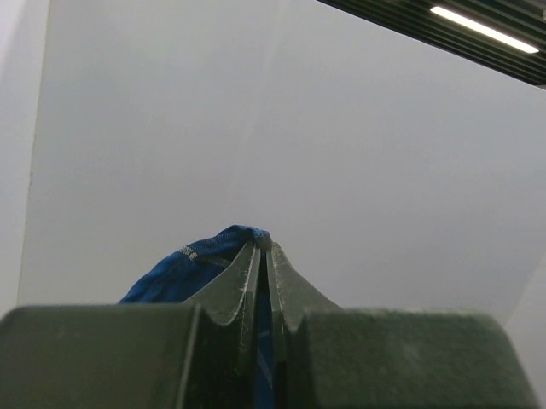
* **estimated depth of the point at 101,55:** 59.7 centimeters
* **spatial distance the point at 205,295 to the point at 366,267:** 78.2 centimeters
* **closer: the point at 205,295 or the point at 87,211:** the point at 205,295
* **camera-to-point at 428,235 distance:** 80.6 centimeters
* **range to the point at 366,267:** 81.3 centimeters
